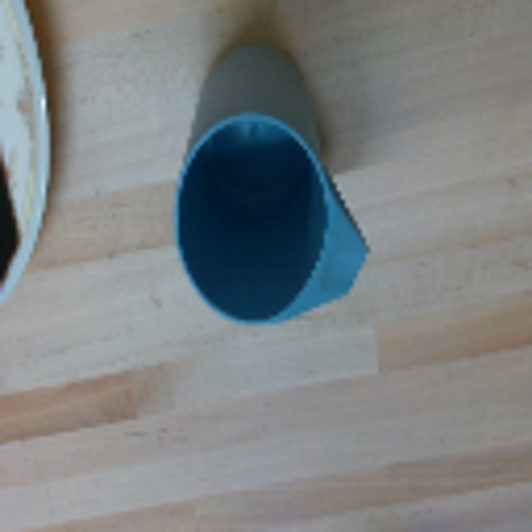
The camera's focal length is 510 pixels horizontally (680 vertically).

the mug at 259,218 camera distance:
35.6 cm
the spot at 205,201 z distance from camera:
32.8 cm
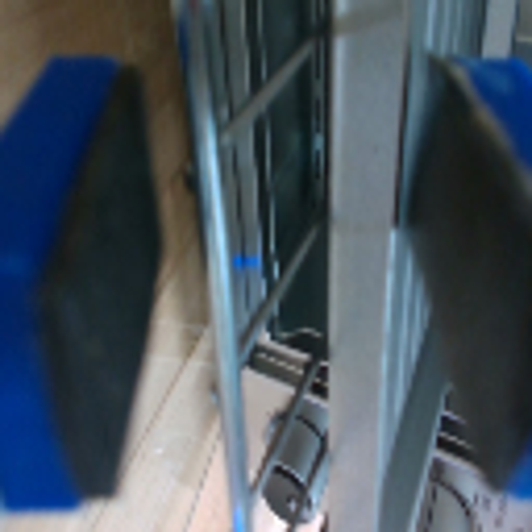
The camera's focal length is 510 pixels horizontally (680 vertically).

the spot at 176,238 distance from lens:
21.1 cm
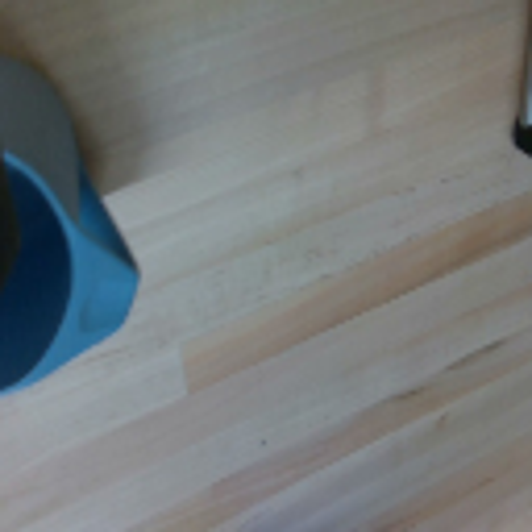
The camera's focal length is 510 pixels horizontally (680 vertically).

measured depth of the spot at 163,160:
32.9 cm
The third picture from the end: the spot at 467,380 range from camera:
41.6 cm
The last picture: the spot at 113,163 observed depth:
32.2 cm
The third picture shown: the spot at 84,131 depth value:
30.9 cm
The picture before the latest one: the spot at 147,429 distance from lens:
21.3 cm
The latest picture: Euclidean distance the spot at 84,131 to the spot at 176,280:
9.5 cm
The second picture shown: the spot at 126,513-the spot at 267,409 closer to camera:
The spot at 126,513
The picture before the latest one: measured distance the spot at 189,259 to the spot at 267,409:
7.2 cm
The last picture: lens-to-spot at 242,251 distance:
36.6 cm
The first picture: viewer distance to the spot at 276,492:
45.4 cm
